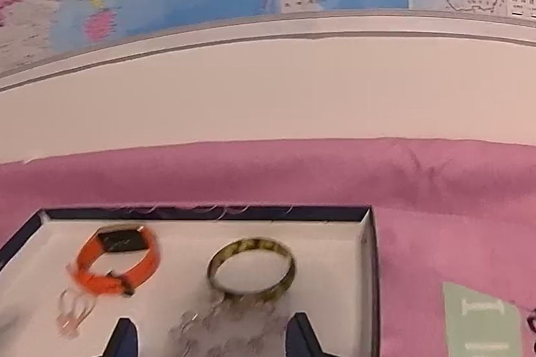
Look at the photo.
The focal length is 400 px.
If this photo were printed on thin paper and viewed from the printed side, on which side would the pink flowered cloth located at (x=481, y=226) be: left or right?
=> right
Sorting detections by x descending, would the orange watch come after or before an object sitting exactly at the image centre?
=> after
